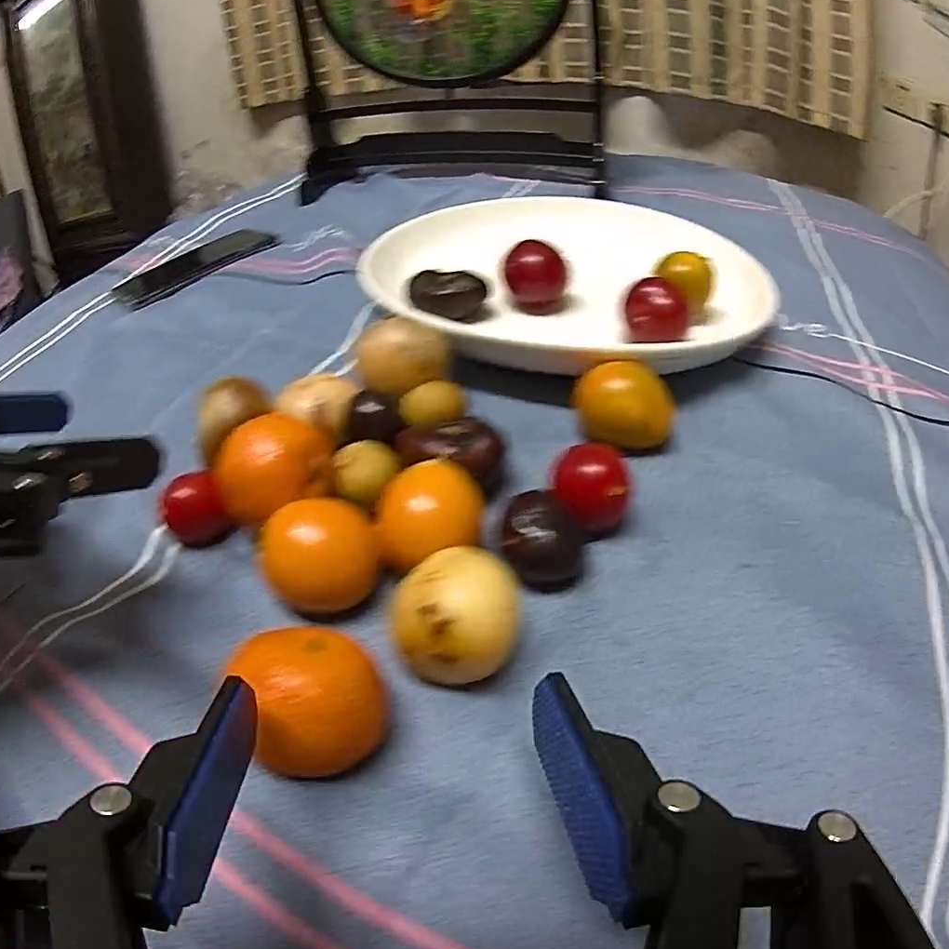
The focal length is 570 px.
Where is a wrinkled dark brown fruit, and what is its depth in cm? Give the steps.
Location: (542, 541)
Edge pixels: (510, 501), (573, 582)
Size in the image = √((573 − 510)² + (582 − 501)²) = 103 px
Actual size ≈ 3.3 cm
Distance from the camera = focal length × actual size ÷ size in the image = 570 × 3.3 ÷ 103 = 18.3 cm
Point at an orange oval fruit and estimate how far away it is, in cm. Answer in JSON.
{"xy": [320, 691], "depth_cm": 13.5}
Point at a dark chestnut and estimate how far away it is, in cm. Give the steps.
Location: (470, 439)
Edge pixels: (409, 428), (504, 463)
Size in the image = √((504 − 409)² + (463 − 428)²) = 101 px
Actual size ≈ 3.9 cm
Distance from the camera = focal length × actual size ÷ size in the image = 570 × 3.9 ÷ 101 = 22.0 cm
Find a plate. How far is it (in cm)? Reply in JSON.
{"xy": [609, 242], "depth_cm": 36.6}
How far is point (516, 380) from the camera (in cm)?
27.1
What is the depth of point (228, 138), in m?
1.30
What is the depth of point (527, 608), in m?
0.18
